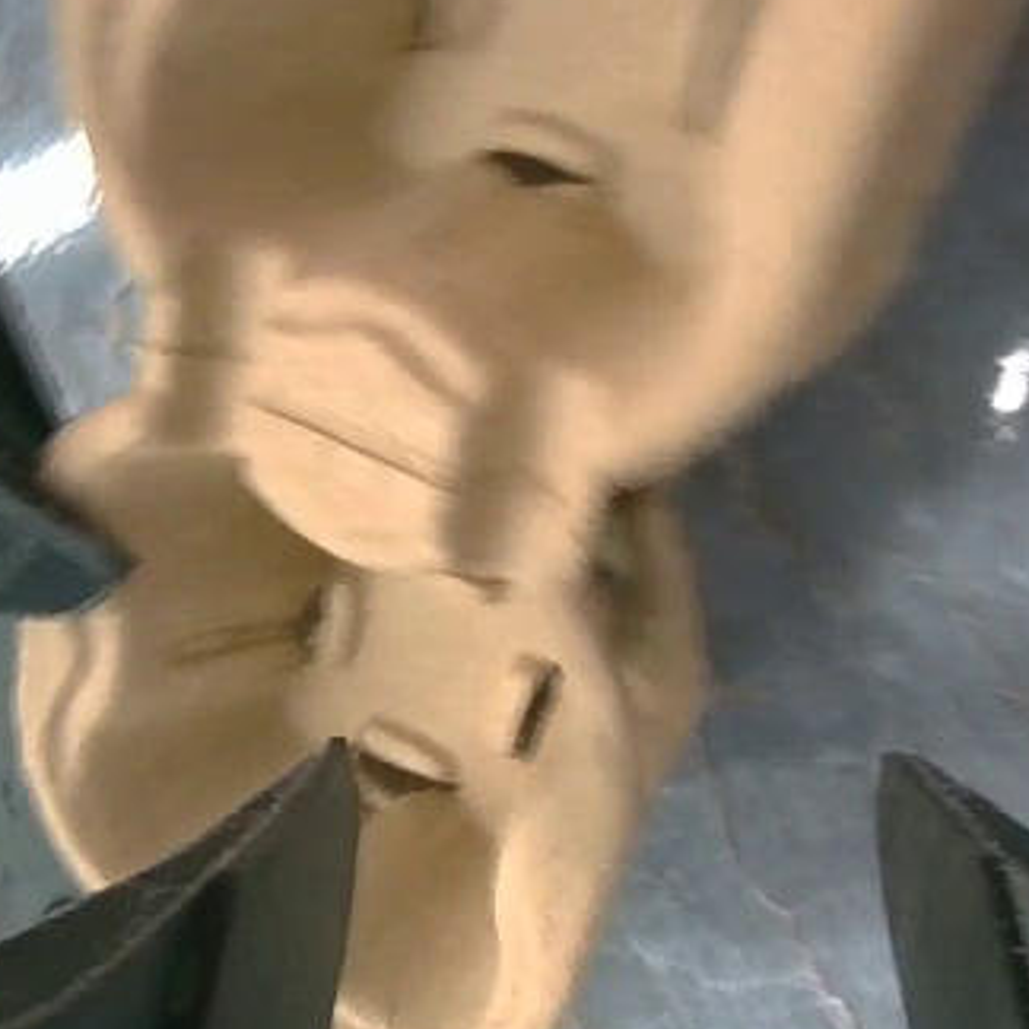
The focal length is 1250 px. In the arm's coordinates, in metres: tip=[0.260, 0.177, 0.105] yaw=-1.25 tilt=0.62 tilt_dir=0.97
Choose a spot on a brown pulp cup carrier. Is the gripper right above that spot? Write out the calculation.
Brown pulp cup carrier: at (516, 157)
Going straight down, the gripper lands at: (825, 543)
Offset right in the image ≈ -0.033 m
Offset up in the image ≈ 0.069 m
Image right, in the arm's axes = (cos(yaw), sin(yaw)) = (cos(-1.25), sin(-1.25)) = (0.315, -0.949)
Image up, in the arm's axes = (-sin(yaw), cos(yaw)) = (0.949, 0.315)
Move = offset right · image right + offset up · image up = -0.033 · (0.315, -0.949) + 0.069 · (0.949, 0.315) = (0.055, 0.053) m
Goal = tip + move = (0.260, 0.177) + (0.055, 0.053) = (0.315, 0.230) m
Distance to move = √(0.055² + 0.053²) = 0.076 m
Lined up (within 0.02 m)? 0.076 ≥ 0.02, so no
